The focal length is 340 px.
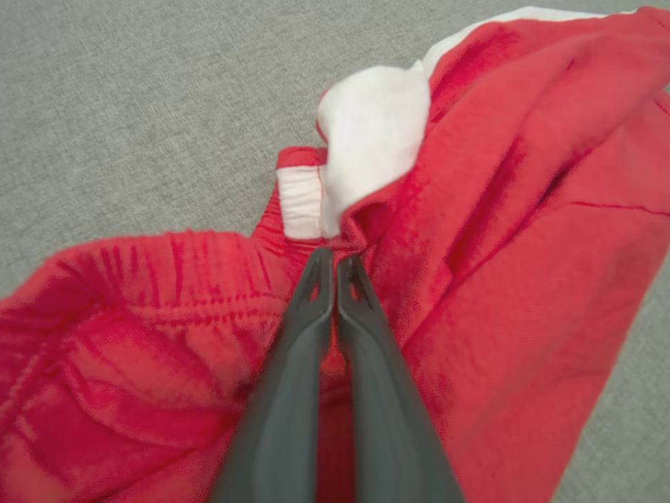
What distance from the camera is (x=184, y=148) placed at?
12.1cm

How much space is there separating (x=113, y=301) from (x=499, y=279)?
10.2 cm

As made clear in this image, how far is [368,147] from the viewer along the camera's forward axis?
0.288 ft

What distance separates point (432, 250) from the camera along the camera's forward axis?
87 millimetres

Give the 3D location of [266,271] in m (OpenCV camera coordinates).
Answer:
(-0.020, 0.006, 0.099)

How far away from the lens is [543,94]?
107mm

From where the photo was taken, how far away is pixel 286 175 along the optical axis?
0.107 m

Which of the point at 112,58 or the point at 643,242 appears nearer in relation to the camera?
the point at 643,242

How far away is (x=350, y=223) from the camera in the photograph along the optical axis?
0.089 m

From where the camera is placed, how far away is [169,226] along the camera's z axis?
108 mm

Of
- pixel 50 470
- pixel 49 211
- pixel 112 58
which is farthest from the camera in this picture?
pixel 112 58

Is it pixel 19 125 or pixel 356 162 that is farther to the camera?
pixel 19 125

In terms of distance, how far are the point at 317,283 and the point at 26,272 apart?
3.49 inches

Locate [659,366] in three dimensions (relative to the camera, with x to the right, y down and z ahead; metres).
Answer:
(0.117, 0.042, 0.124)

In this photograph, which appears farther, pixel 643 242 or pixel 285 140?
pixel 285 140

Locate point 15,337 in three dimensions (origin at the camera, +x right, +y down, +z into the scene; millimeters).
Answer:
(-84, 23, 84)

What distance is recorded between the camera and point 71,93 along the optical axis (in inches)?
4.90

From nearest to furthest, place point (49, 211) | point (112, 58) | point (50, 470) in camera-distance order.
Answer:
point (50, 470) → point (49, 211) → point (112, 58)

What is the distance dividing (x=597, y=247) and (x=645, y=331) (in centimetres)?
7.1

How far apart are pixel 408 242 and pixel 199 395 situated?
6.8 cm

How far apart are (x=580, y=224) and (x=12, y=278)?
0.160 meters

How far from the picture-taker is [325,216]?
0.098 meters

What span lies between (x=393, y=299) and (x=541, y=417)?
2.17 inches
